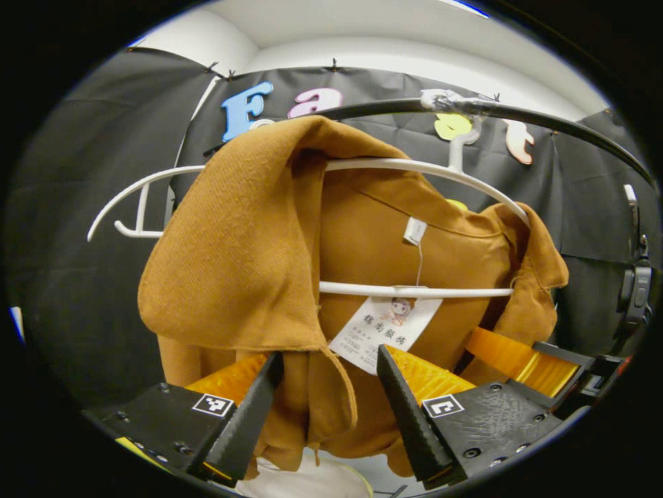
<question>From where this photo was taken, how far away is the spot at pixel (354, 307)?</question>
<answer>About 0.140 m.</answer>
<question>Which is the more distant of the spot at pixel (199, 126) and the spot at pixel (429, 280)?</question>
<answer>The spot at pixel (199, 126).</answer>
<question>Relative to the spot at pixel (510, 225), how far back does the spot at pixel (240, 132) sit?</question>
<answer>About 0.563 m.</answer>
<question>Distance from the spot at pixel (240, 132) to the spot at pixel (288, 247)?</question>
<answer>About 0.882 m.</answer>
<question>Judging from the image, how far is the spot at pixel (473, 353) from the spot at pixel (199, 126)?</question>
<answer>About 1.150 m.</answer>
<question>How far away from the viewer does the spot at pixel (473, 353) sit?</question>
<answer>About 0.134 m.</answer>
